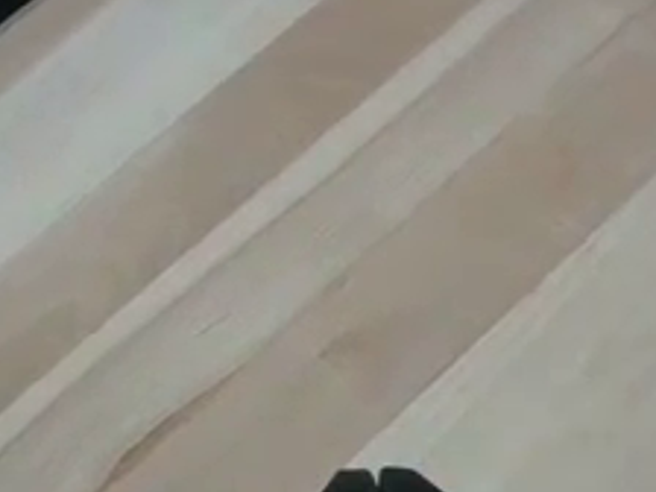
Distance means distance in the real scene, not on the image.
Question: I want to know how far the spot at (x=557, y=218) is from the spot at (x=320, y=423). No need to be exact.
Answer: It comes to 10 centimeters.

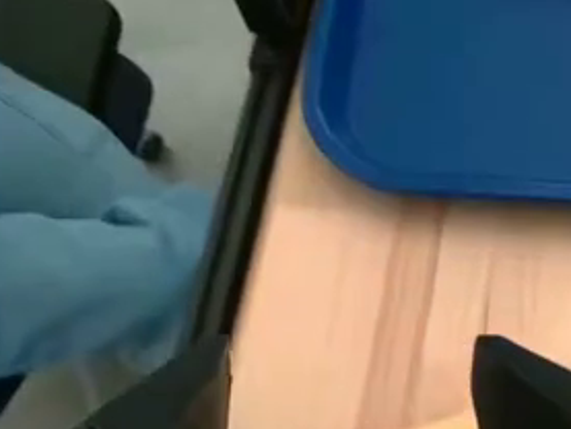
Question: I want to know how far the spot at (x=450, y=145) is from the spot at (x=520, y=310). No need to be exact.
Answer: It comes to 10 centimeters.

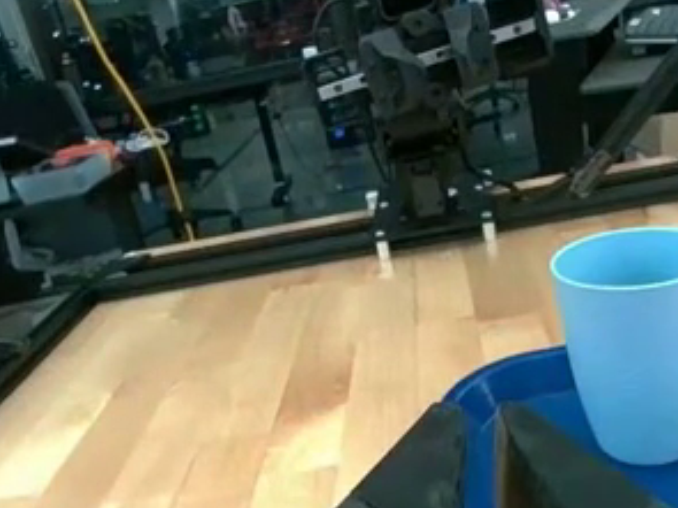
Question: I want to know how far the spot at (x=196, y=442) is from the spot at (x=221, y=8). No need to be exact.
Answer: It comes to 351 centimeters.

